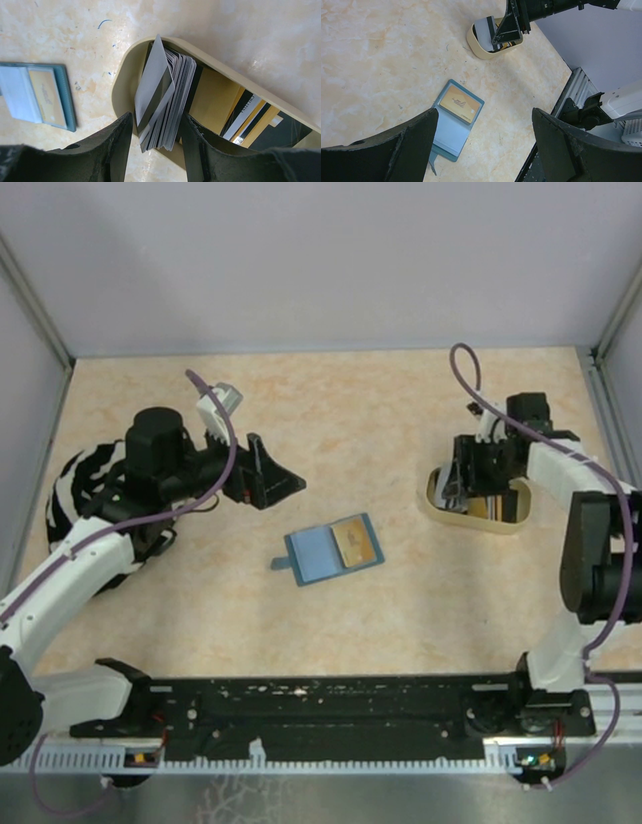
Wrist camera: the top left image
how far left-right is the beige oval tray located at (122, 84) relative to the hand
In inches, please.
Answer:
1.3 in to the left.
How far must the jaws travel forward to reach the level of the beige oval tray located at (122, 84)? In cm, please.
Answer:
2.9 cm.
